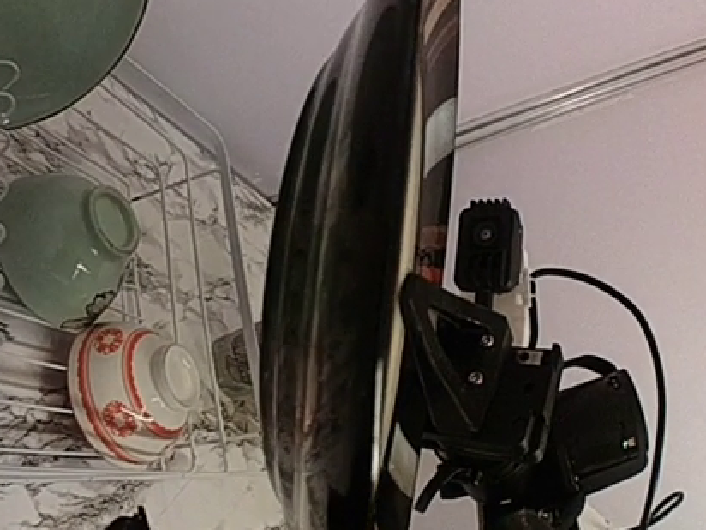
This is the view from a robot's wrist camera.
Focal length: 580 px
point x=590, y=98 depth from viewpoint: 0.87 meters
point x=161, y=409 camera distance: 0.37 meters
distant one of point x=28, y=16, point x=646, y=71: Point x=646, y=71
